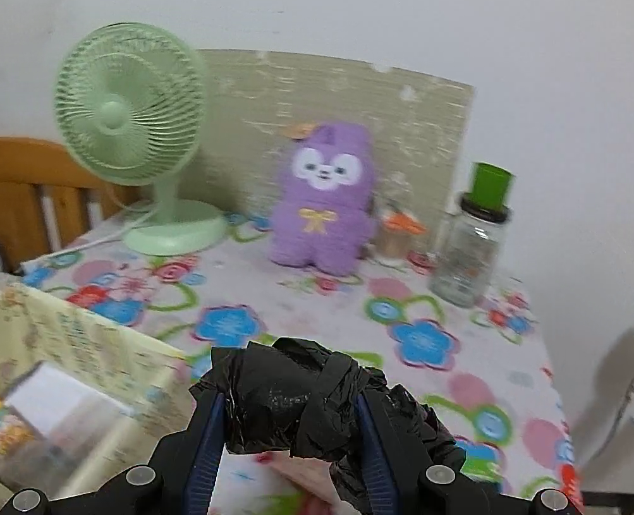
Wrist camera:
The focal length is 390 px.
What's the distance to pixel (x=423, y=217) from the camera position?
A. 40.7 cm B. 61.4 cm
B.
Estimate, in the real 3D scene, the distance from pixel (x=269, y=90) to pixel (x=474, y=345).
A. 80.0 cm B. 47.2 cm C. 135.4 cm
B.
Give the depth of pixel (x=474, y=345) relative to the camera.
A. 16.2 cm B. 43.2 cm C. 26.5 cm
B.
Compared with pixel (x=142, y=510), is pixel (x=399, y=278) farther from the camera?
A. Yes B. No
A.
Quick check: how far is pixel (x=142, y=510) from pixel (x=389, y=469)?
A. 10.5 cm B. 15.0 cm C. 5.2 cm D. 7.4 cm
C.
